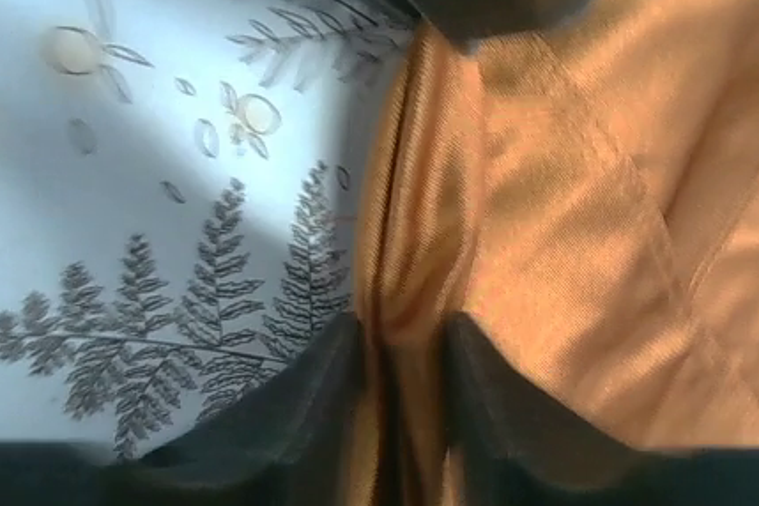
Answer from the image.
On which side, left or right, of the fingers is the cloth @ (692, 197)? Answer: Right
How far forward along the gripper's pointing direction does the cloth @ (692, 197) sit relative to the gripper's fingertips in cm? Answer: 5.8cm
